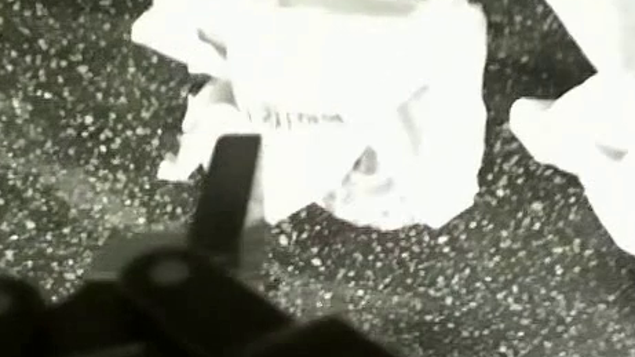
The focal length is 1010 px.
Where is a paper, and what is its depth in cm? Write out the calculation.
Pixel: (338, 46)
Opposite edges: (189, 67), (480, 88)
Span in the image = √((480 - 189)² + (88 - 67)²) = 292 px
True span ≈ 7.7 cm
Depth = focal length × true span / span in the image = 1010 × 7.7 / 292 = 26.6 cm
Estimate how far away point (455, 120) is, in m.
0.264
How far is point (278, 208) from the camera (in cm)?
27.6
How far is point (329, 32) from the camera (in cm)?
24.2
